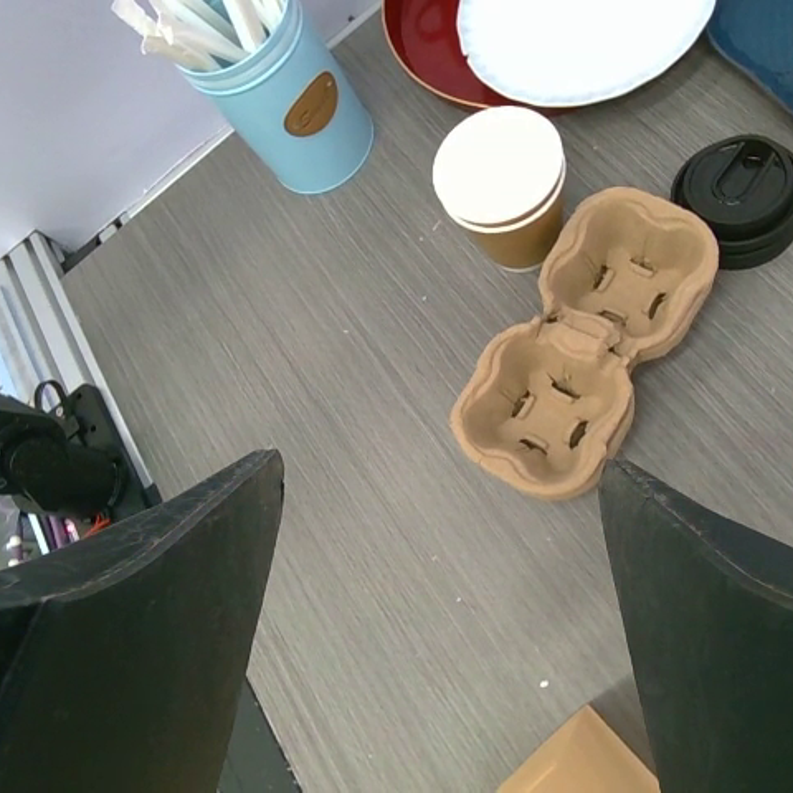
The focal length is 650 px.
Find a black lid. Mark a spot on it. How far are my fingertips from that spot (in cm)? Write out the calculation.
Where the fingertips would meet: pixel (438, 474), depth ≈ 14.9 cm
Black lid: pixel (742, 182), depth ≈ 44.2 cm
Forward = object depth − fingertip depth = 44.2 − 14.9 = 29.3 cm
Right of the fingertips ≈ 20.4 cm
Down from the fingertips ≈ -16.5 cm
Total distance = √(forward² + right² + down²) = √(29.3² + 20.4² + (-16.5)²) = 39.3 cm
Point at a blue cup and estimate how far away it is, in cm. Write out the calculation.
Position in the image: (288, 99)
Edge pixels: (242, 138), (342, 73)
Size in the image = √((342 − 242)² + (138 − 73)²) = 119 px
Real size ≈ 9.7 cm
Depth = focal length × real size ÷ size in the image = 650 × 9.7 ÷ 119 = 53.0 cm
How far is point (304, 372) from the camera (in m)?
0.552
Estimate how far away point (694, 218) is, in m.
0.419
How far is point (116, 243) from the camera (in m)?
0.659
